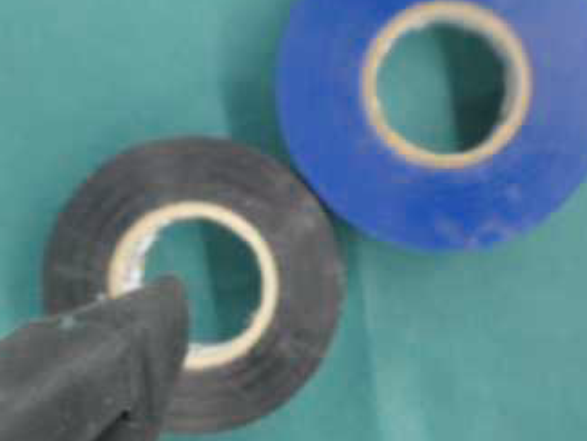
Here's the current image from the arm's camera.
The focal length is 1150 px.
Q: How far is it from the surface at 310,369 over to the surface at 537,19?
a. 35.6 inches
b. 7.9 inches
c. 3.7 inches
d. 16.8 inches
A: c
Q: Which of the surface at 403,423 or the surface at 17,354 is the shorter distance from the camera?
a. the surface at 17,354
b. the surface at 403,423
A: a
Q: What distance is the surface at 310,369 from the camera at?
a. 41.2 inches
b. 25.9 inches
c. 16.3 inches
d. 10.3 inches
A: d
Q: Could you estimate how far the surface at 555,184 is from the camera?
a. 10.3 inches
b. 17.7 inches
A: a
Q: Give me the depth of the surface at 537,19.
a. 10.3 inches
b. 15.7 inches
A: a
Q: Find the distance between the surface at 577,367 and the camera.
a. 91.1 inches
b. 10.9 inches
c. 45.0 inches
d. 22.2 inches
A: b
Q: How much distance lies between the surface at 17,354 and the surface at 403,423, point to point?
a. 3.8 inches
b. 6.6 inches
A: b
